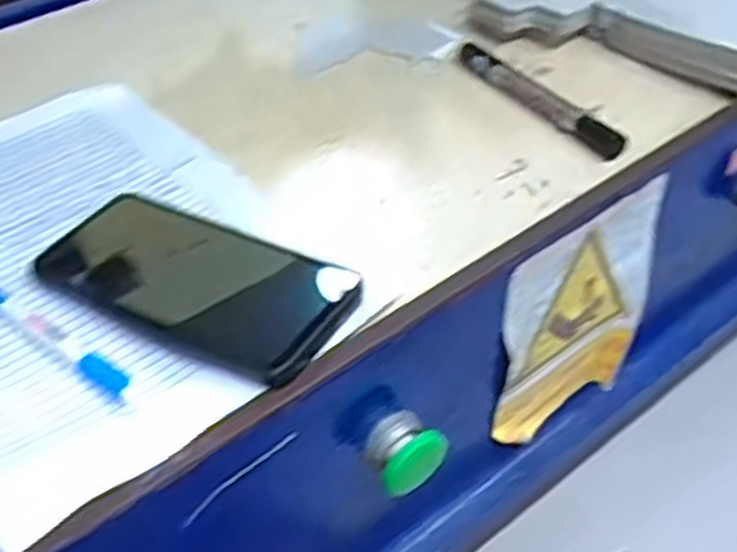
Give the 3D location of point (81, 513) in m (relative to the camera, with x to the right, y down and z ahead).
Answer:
(-0.113, 0.094, 0.343)

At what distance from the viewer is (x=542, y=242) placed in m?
0.439

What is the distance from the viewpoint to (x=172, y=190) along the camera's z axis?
50.0cm

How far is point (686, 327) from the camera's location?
24.48 inches

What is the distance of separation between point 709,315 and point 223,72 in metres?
0.402

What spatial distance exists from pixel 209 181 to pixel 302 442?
164 mm

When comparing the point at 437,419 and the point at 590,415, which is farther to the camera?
the point at 590,415

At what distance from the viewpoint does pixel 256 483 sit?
0.511 metres

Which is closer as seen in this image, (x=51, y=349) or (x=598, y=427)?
(x=51, y=349)

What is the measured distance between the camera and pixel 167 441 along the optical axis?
0.361 metres

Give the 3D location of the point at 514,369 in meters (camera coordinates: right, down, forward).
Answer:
(0.084, 0.054, 0.496)

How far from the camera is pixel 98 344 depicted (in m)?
0.409

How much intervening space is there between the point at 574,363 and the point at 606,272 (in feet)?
0.265

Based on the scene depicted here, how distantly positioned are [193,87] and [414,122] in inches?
6.70

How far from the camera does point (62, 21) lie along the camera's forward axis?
0.653 meters

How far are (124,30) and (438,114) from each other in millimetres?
265

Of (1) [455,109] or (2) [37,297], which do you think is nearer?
(2) [37,297]

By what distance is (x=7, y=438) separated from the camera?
1.214 ft

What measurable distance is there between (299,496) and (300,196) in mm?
178

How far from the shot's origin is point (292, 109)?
0.567 metres

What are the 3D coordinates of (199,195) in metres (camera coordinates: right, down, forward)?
(-0.096, -0.046, 0.495)

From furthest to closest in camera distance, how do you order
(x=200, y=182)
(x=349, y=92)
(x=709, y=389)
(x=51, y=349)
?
(x=709, y=389) → (x=349, y=92) → (x=200, y=182) → (x=51, y=349)

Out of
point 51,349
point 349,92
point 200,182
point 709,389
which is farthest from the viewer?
point 709,389
